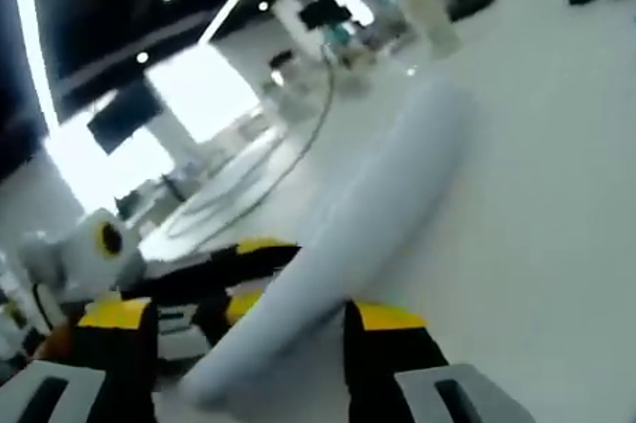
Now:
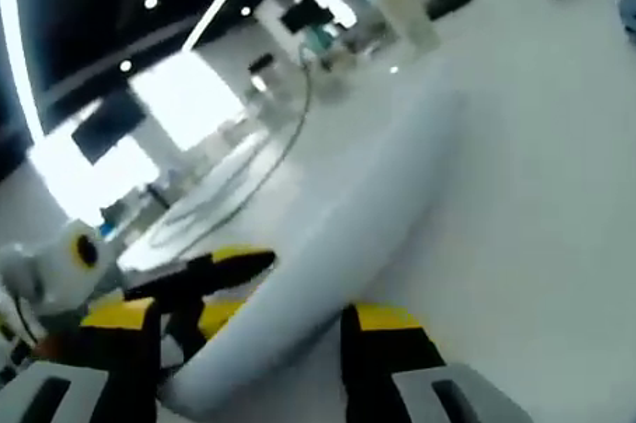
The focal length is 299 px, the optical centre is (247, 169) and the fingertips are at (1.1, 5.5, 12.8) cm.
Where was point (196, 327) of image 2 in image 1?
[224, 315]
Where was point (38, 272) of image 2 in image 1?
[61, 258]
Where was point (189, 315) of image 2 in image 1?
[217, 303]
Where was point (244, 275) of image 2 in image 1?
[268, 265]
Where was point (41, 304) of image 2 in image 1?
[63, 290]
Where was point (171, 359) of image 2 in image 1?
[194, 349]
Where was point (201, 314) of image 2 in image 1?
[229, 303]
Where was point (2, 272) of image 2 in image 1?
[22, 258]
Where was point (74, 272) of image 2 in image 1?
[98, 259]
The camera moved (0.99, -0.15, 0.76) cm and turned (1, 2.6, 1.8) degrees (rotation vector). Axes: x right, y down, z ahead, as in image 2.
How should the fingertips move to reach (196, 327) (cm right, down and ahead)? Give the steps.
Match in image 1: (224, 315)
Lens distortion: too large to triangulate
Depth ≈ 15.3 cm
Right of the camera ≈ -2.9 cm
Down from the camera ≈ 9.1 cm
Offset = (right, down, depth) − fingertips = (-2.9, 9.1, 15.3) − (1.1, 5.5, 12.8) = (-4.0, 3.6, 2.5) cm
Would the fingertips close on that exact spot? no
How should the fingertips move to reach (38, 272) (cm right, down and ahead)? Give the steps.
Match in image 1: (61, 258)
Lens distortion: too large to triangulate
Depth ≈ 15.5 cm
Right of the camera ≈ -14.1 cm
Down from the camera ≈ 7.0 cm
Offset = (right, down, depth) − fingertips = (-14.1, 7.0, 15.5) − (1.1, 5.5, 12.8) = (-15.2, 1.5, 2.7) cm
Would the fingertips close on that exact spot? no
